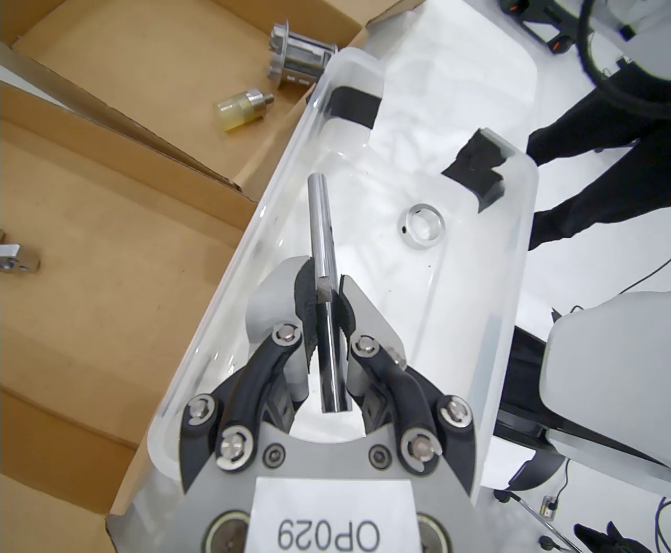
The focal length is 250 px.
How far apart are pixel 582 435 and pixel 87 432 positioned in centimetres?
51.5

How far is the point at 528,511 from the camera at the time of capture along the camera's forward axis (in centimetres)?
103.2

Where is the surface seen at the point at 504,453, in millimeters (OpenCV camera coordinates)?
(494, 472, 657)

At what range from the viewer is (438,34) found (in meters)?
0.34

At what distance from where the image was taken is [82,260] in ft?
0.64

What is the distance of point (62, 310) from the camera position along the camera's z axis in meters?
0.18

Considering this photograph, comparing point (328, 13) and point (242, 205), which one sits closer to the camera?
point (242, 205)

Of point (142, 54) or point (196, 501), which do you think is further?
point (142, 54)

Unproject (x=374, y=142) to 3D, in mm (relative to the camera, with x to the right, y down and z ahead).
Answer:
(55, -161, 284)

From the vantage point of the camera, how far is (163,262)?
0.21m

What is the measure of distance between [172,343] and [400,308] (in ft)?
0.70

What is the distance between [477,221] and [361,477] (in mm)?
304

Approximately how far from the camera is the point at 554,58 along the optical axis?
1.60 meters

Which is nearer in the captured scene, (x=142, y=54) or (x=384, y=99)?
(x=142, y=54)

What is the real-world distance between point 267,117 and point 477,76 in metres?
0.33

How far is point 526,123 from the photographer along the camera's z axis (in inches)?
14.36

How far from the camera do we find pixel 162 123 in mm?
227

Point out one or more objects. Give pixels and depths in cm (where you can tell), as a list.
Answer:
- clear tray (520, 250)
- metal ring (422, 225)
- steel rod (322, 230): 14.5 cm
- yellowish fitting (239, 106): 22.8 cm
